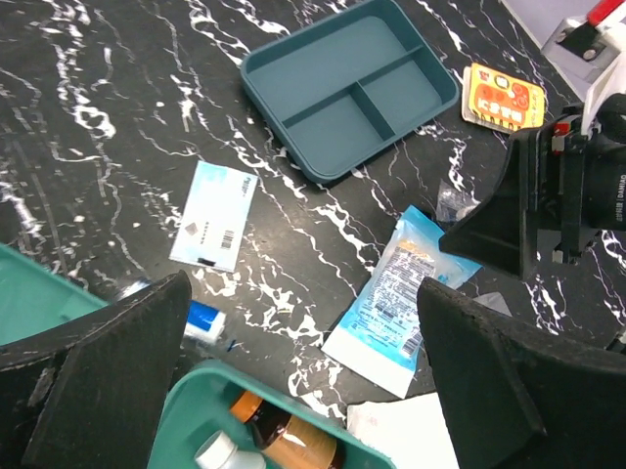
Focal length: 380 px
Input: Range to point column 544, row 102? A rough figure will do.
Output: Roughly 50 centimeters.
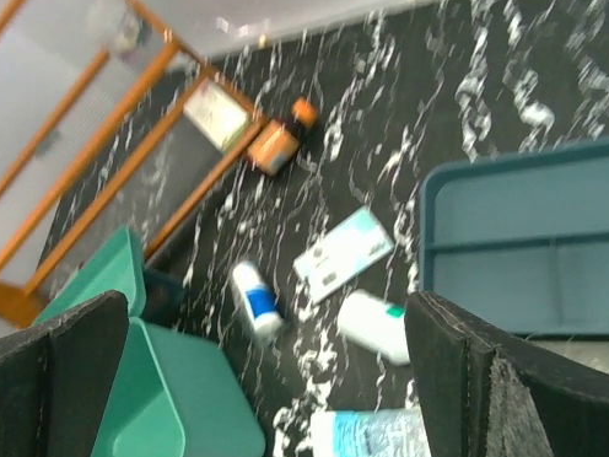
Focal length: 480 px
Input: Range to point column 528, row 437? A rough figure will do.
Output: Roughly 8 centimeters.
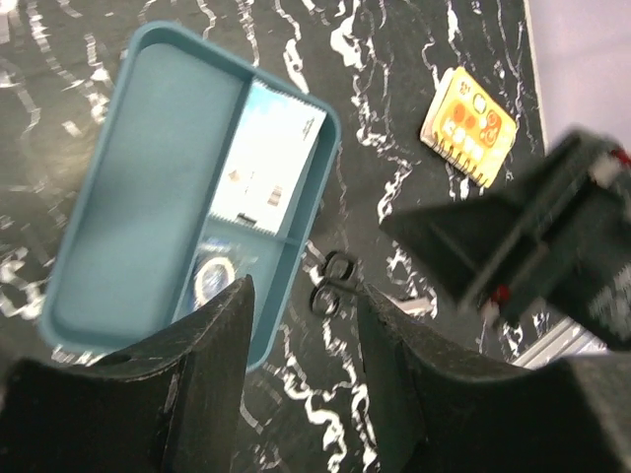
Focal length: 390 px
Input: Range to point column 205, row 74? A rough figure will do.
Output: Roughly 28 centimeters.
